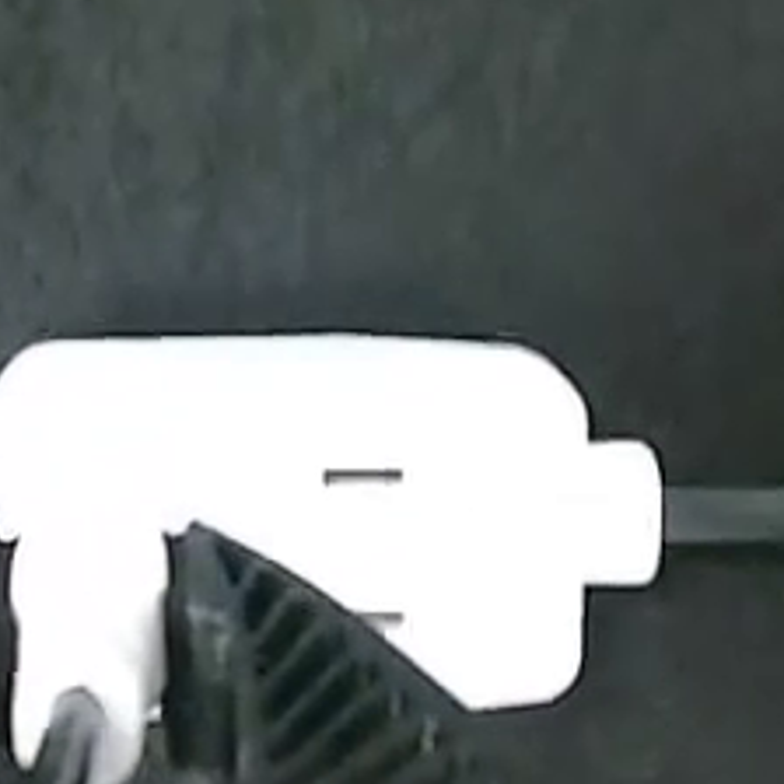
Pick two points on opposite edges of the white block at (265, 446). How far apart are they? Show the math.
True size ~ 5.6 cm
Edges: (17, 359), (648, 580)
Apparent size = sqrt((648 - 17)**2 + (580 - 359)**2) = 669 px
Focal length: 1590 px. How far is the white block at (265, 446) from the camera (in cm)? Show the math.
Depth = focal length * true size / apparent size = 1590 * 5.6 / 669 = 13.3 cm
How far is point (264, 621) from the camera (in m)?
0.120
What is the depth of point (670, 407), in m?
0.138
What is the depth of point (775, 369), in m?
0.137
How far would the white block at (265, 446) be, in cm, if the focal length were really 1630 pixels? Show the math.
Depth = focal length * true size / apparent size = 1630 * 5.6 / 669 = 13.6 cm
